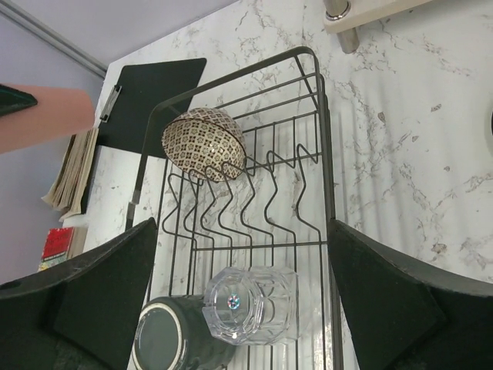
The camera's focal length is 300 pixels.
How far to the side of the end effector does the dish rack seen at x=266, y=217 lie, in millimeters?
right by 31 millimeters
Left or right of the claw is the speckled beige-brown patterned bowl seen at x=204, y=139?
left
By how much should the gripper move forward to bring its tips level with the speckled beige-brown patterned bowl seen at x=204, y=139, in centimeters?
20.7 centimeters
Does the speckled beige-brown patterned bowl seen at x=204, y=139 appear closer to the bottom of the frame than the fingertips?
no
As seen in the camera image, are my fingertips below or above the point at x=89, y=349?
above
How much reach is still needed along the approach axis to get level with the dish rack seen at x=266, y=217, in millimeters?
150 millimeters
